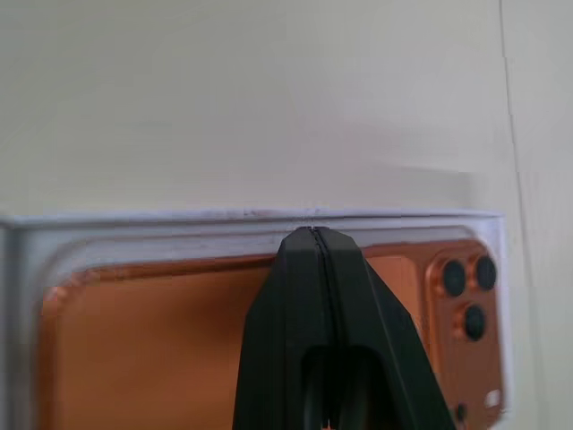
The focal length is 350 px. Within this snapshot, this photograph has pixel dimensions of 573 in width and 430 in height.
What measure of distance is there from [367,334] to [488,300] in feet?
0.356

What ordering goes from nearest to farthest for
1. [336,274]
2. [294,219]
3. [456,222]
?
[336,274]
[294,219]
[456,222]

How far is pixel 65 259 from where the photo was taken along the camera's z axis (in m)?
0.080

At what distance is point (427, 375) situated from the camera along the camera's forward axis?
0.186 ft

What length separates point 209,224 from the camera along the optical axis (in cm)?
9.7

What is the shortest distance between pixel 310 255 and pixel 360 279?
1.1cm

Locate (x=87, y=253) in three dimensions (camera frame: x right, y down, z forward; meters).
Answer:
(-0.045, 0.009, 0.082)

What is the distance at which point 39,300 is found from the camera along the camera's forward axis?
3.05 inches

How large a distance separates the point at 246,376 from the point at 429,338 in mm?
92

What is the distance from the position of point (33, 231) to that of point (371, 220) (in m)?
0.106

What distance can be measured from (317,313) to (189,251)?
1.68 inches

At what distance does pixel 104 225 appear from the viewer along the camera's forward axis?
0.085 meters

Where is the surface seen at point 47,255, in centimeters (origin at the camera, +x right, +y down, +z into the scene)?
(-5.3, 0.9, 7.9)

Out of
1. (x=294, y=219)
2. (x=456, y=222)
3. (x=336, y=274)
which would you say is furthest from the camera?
(x=456, y=222)

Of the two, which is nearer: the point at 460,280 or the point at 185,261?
the point at 185,261

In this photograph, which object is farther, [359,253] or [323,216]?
[323,216]

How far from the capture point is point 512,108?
220 mm

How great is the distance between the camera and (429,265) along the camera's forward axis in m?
0.128

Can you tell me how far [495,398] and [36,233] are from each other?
169 mm

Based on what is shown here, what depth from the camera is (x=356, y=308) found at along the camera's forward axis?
6.2 cm

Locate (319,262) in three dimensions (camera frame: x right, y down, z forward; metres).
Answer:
(0.008, 0.010, 0.073)

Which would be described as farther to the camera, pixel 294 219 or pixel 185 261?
pixel 294 219

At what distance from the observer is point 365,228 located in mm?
129
